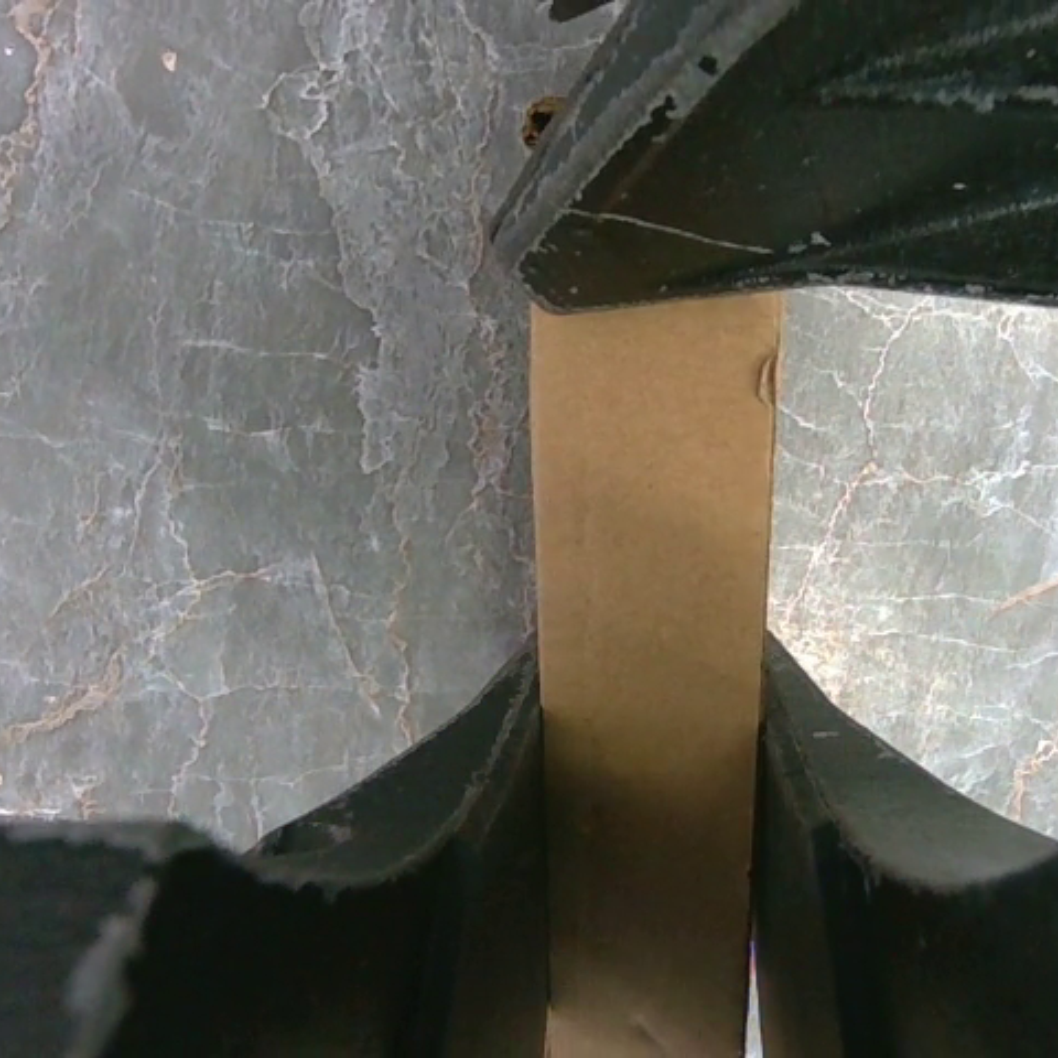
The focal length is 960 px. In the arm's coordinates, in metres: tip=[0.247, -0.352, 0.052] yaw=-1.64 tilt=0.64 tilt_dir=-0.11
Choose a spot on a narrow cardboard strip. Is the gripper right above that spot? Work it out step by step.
Narrow cardboard strip: at (653, 375)
Spot straight below the gripper: (652, 650)
Offset right in the image ~ 0.000 m
Offset up in the image ~ 0.046 m
Image right, in the arm's axes = (cos(yaw), sin(yaw)) = (cos(-1.64), sin(-1.64)) = (-0.069, -0.998)
Image up, in the arm's axes = (-sin(yaw), cos(yaw)) = (0.998, -0.069)
Move = offset right * image right + offset up * image up = 0.000 * (-0.069, -0.998) + 0.046 * (0.998, -0.069) = (0.046, -0.003) m
New position = tip + move = (0.247, -0.352) + (0.046, -0.003) = (0.293, -0.355) m
Length of the move = sqrt(0.046**2 + (-0.003)**2) = 0.046 m
Lined up (within 0.02 m)? 0.046 >= 0.02, so no
